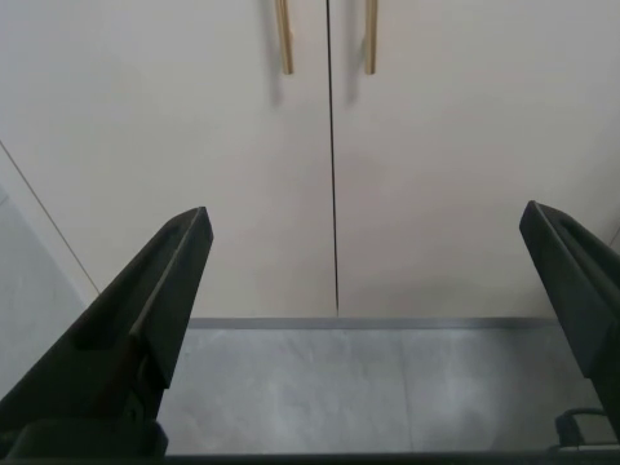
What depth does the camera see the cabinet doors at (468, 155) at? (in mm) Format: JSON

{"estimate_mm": 466}

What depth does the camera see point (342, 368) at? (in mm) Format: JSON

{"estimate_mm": 727}

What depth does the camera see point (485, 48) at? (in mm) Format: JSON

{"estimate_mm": 384}

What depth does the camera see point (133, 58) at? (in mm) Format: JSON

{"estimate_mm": 410}

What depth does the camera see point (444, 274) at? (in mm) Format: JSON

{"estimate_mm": 604}

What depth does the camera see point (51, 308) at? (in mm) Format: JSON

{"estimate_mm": 621}

